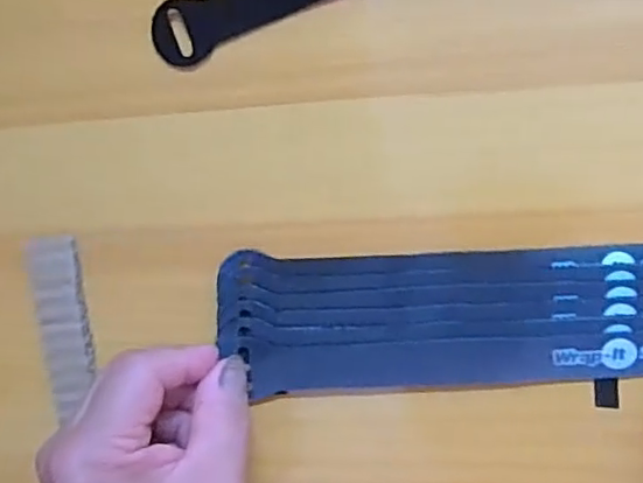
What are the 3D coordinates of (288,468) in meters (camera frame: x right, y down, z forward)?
(-0.014, 0.096, 0.307)

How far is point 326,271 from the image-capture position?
29.5cm

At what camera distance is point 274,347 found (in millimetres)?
296

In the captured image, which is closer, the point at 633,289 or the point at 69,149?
the point at 633,289

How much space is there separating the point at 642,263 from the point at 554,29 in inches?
3.76

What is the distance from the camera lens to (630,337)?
26.9cm

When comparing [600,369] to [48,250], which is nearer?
[600,369]

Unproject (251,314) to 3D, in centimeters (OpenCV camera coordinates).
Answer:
(-2.8, 3.0, 29.9)

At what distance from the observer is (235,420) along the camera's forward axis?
28.0 centimetres

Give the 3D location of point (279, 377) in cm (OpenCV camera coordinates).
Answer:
(-1.7, 5.6, 29.7)

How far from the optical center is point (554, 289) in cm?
27.6

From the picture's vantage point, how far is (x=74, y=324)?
12.35 inches

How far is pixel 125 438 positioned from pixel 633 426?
0.189 meters

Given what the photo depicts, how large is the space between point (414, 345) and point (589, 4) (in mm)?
148

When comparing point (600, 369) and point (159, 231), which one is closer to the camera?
point (600, 369)

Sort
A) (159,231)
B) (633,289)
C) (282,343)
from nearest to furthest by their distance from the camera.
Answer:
(633,289) < (282,343) < (159,231)

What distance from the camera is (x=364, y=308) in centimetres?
29.1

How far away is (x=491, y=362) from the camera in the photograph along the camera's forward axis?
11.08 inches

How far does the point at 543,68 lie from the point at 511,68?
0.012 m

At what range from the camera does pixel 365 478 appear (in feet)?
0.998

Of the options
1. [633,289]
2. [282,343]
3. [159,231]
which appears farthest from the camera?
[159,231]

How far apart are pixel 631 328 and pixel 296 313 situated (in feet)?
0.424

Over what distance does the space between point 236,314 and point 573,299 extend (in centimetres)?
13.4
